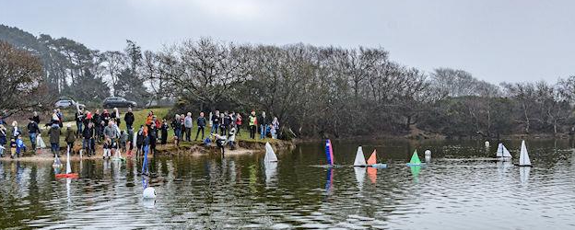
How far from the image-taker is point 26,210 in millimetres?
15017

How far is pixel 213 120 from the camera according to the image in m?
43.3

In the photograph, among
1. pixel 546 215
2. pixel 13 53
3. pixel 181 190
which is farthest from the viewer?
pixel 13 53

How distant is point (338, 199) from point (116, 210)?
23.0 ft

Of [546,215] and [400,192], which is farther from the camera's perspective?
[400,192]

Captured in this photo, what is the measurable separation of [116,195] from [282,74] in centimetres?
4906

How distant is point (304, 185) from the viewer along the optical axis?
71.2 feet

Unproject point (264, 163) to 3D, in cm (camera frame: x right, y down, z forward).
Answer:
(-142, 292, 3311)

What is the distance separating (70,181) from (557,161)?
97.5ft

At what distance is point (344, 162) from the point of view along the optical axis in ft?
116

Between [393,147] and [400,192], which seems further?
[393,147]

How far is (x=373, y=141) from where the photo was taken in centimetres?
7837

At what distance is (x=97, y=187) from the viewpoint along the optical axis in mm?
20360

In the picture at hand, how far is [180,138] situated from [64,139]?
8.91m

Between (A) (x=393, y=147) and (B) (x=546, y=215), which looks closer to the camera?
(B) (x=546, y=215)

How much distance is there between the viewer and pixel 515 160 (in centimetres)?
3675

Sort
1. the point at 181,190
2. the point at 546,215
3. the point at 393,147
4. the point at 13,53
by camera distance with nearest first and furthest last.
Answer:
the point at 546,215
the point at 181,190
the point at 13,53
the point at 393,147

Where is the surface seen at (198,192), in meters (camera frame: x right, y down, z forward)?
(-3.13, 2.74, 19.18)

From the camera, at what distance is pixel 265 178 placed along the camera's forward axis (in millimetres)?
24406

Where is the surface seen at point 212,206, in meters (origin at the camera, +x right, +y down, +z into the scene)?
(-2.23, 2.71, 16.17)

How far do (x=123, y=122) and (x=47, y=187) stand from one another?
33.4m

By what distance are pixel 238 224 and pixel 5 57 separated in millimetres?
35766

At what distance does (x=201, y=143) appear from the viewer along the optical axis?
4249cm
